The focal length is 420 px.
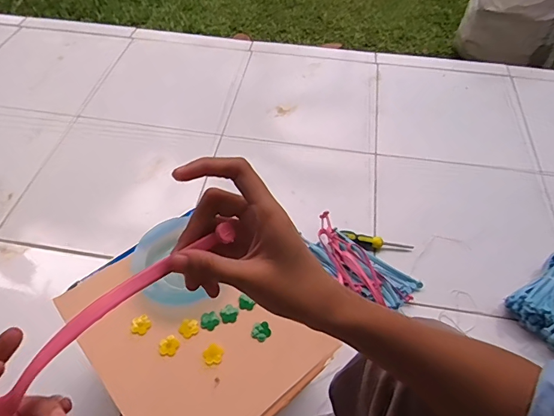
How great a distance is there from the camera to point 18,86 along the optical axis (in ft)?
3.85

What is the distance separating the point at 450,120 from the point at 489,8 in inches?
18.14

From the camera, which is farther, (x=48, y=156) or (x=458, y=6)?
(x=458, y=6)

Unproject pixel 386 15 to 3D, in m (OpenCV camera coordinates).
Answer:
(0.484, -0.857, 1.861)

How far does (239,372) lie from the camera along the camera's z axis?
0.49 metres

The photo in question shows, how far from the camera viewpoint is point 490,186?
40.00 inches

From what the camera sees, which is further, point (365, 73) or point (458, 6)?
point (458, 6)

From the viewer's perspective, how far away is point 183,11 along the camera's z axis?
1818 mm

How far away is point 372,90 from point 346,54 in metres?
0.14

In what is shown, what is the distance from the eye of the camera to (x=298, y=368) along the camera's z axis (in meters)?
0.48

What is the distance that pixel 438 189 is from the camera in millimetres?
1073

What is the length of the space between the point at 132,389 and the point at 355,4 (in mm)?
1885

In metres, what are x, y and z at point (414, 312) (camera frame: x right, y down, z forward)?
(0.253, 0.191, 0.789)

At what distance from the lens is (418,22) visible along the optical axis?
1.83 metres

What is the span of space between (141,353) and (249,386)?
5.29 inches

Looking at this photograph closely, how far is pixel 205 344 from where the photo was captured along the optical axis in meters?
0.52

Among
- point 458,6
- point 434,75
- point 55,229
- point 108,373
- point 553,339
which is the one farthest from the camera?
point 458,6

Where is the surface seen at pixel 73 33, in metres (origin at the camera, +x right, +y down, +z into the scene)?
(-0.635, -0.543, 1.297)

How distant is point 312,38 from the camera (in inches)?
69.30

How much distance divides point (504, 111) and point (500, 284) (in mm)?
489

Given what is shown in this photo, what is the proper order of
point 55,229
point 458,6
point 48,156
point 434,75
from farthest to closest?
point 458,6, point 434,75, point 48,156, point 55,229

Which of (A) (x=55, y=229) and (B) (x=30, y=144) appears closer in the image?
(A) (x=55, y=229)

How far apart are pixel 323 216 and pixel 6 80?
986mm
